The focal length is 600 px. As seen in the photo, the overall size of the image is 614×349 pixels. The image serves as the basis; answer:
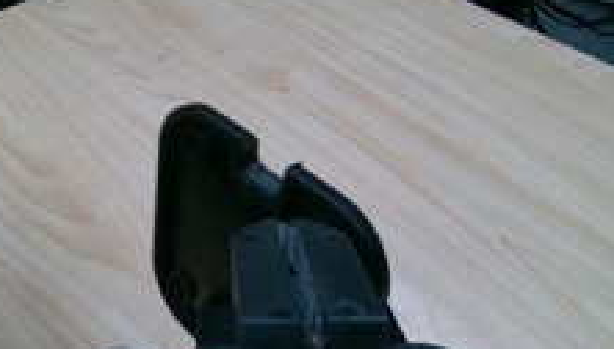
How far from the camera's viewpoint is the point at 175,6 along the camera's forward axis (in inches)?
19.67

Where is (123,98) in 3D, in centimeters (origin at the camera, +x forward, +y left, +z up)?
(41.2, 12.8, 5.3)

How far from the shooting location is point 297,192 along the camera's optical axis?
0.130 m

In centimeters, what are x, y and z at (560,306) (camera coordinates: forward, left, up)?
(30.0, -12.1, -6.4)

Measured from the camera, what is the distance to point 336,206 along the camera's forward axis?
4.89 inches

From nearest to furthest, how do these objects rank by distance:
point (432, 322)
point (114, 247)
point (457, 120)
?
point (432, 322) < point (114, 247) < point (457, 120)

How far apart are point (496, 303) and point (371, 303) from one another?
237 mm

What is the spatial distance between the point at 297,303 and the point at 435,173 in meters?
0.293

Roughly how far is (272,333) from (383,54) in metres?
0.395

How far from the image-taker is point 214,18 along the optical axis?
0.488 m

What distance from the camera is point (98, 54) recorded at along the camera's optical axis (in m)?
0.451

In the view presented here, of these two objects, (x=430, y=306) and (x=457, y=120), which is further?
(x=457, y=120)

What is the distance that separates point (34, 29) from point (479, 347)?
16.11 inches

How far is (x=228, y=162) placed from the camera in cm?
14.0

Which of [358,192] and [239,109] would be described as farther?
[239,109]

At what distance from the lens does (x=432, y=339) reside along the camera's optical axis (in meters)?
0.284

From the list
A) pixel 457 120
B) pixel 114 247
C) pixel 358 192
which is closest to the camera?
pixel 114 247

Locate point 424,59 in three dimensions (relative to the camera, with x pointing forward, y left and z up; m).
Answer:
(0.448, -0.082, 0.081)

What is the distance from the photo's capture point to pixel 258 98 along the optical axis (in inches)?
16.28

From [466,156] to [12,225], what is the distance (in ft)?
0.885

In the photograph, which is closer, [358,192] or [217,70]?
[358,192]

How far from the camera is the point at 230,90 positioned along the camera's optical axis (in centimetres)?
42.0

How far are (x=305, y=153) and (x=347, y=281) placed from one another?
288mm
